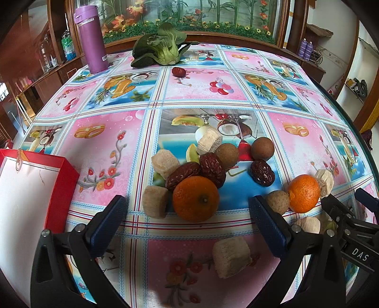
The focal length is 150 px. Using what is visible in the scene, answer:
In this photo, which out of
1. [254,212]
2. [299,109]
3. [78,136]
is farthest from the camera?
[299,109]

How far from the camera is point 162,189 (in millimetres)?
101

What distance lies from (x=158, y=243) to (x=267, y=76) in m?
0.373

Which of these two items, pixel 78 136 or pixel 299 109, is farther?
pixel 299 109

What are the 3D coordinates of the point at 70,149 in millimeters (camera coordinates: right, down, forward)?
(-151, -9, 142)

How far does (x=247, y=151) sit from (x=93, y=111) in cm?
22.1

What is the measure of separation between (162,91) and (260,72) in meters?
0.249

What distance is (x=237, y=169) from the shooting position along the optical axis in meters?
0.128

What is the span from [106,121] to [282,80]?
38.0 cm

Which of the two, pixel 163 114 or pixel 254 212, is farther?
pixel 163 114

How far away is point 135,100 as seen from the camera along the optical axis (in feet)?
0.627

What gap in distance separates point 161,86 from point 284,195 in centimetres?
22.3

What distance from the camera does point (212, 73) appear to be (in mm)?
249

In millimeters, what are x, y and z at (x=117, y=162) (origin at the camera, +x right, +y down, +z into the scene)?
(-70, 6, 132)

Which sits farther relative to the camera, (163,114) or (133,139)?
(163,114)

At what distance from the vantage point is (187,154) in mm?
138

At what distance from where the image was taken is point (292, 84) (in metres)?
0.268

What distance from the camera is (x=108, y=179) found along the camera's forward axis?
0.397ft

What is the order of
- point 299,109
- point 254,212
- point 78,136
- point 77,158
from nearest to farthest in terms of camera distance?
point 254,212
point 77,158
point 78,136
point 299,109

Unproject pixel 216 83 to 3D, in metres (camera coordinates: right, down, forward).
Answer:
(0.048, -0.123, 0.222)

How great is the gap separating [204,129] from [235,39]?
1.146 m

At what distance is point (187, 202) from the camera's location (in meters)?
0.086

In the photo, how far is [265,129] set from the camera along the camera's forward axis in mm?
160
